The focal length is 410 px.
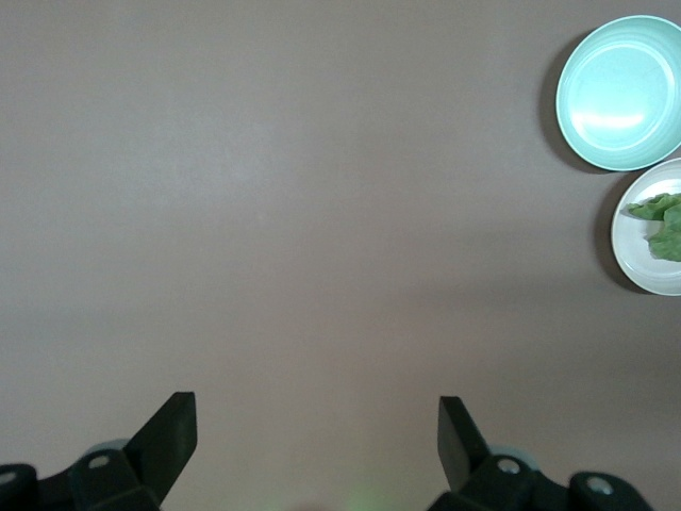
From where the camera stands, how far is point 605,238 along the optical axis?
609 millimetres

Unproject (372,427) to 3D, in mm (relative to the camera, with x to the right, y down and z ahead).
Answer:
(47, 270, 665)

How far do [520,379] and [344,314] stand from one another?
298 millimetres

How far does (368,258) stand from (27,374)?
1.896 feet

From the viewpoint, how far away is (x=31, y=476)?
0.099 m

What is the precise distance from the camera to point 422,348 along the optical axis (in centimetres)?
64.1

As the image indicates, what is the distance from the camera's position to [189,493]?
690 millimetres

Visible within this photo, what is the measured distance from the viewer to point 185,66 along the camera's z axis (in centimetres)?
57.6

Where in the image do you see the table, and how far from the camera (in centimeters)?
(317,410), 66.1 centimeters

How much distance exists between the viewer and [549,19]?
22.05 inches

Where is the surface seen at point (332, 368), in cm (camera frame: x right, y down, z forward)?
(-1.8, 17.1, 64.9)

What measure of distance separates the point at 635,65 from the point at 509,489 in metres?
0.671

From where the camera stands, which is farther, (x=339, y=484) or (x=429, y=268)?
(x=339, y=484)

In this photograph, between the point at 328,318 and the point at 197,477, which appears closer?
the point at 328,318

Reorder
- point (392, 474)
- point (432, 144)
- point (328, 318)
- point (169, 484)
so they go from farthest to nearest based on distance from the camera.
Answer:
point (392, 474) → point (328, 318) → point (432, 144) → point (169, 484)

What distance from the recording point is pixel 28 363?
65.3 centimetres

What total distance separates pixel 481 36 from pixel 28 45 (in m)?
0.631

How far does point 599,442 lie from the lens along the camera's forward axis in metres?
0.663
